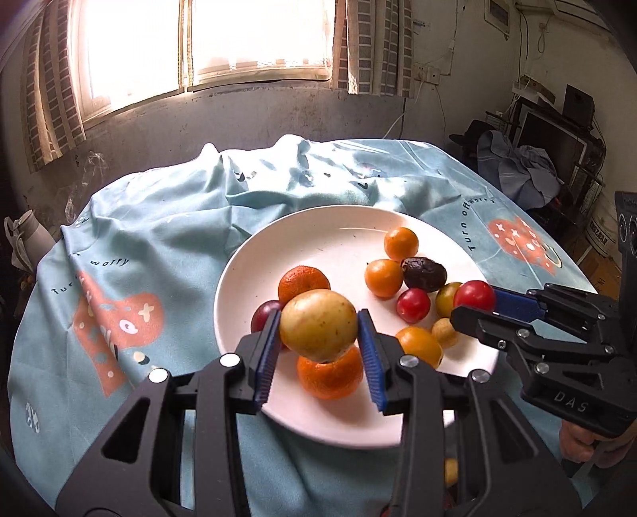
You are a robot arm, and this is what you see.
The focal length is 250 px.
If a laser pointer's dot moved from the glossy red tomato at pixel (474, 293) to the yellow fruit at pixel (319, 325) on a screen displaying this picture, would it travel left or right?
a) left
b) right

a

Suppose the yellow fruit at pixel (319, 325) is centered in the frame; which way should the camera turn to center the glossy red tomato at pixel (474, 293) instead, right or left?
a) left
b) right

b

